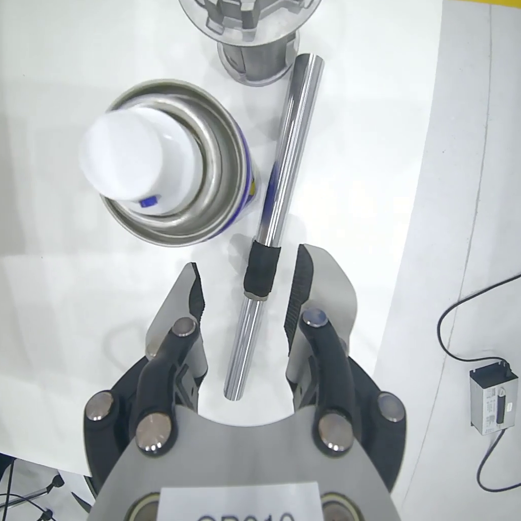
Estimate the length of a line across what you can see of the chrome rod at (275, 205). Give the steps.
Real size ≈ 22.8 cm
Endpoints: (230, 399), (311, 54)
Size in the image = √((311 - 230)² + (399 - 54)²) = 354 px
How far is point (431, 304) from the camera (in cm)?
73.5
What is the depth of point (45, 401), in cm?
23.5
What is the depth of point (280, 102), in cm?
14.3
